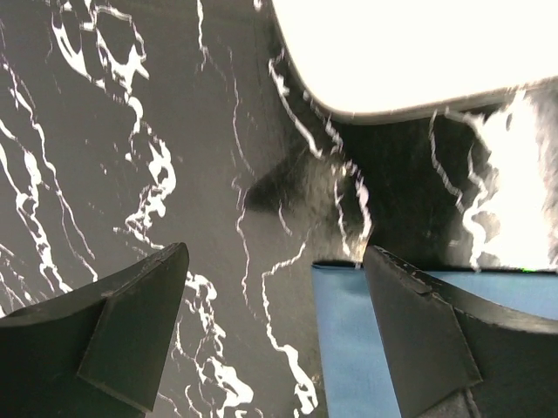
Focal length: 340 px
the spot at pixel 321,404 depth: 20.2 centimetres
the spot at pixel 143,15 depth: 15.0 centimetres
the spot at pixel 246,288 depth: 18.9 centimetres
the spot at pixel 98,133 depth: 18.6 centimetres
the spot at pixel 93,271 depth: 23.7 centimetres
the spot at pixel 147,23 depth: 15.1 centimetres
